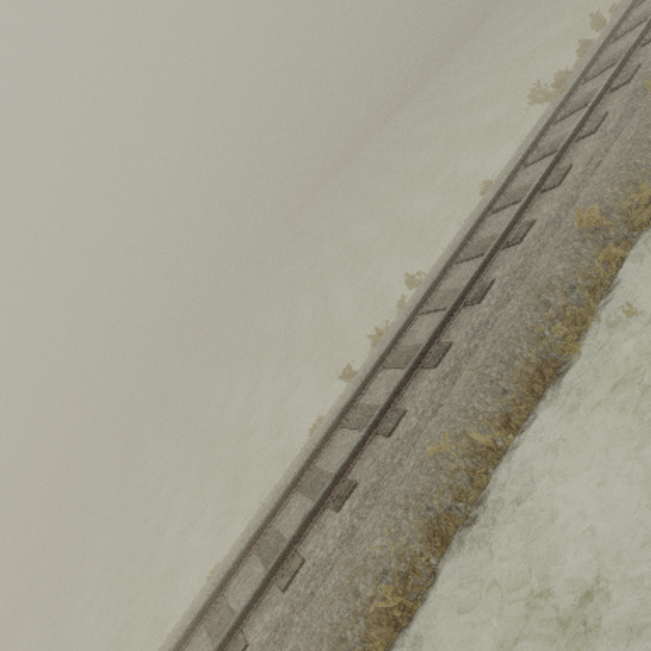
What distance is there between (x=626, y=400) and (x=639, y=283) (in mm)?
2055

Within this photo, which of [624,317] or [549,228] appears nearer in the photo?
[624,317]

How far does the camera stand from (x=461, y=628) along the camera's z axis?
6.20 meters

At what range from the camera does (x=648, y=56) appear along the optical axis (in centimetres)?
1101

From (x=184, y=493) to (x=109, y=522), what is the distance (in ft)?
35.0

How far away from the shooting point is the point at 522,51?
90.2 feet

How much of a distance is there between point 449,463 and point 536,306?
2783mm

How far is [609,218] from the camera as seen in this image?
847 cm

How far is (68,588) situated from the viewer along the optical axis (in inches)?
1066

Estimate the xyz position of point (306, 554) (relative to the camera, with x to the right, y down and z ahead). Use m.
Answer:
(-0.28, 3.52, 7.95)

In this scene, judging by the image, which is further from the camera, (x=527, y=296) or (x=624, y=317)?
(x=527, y=296)

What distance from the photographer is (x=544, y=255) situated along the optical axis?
8.95 meters

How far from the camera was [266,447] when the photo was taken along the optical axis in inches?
712

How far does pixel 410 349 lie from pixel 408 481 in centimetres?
332

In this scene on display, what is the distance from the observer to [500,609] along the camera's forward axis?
19.6 ft

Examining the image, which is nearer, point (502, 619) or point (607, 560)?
point (607, 560)

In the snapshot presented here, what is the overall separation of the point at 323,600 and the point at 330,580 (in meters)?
0.31

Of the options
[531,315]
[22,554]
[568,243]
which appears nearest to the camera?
[531,315]

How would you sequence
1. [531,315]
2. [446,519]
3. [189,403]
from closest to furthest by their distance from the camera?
1. [446,519]
2. [531,315]
3. [189,403]

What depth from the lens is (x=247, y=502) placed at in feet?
52.0

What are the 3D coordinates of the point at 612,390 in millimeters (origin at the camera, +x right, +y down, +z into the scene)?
(4005, 900, 7111)
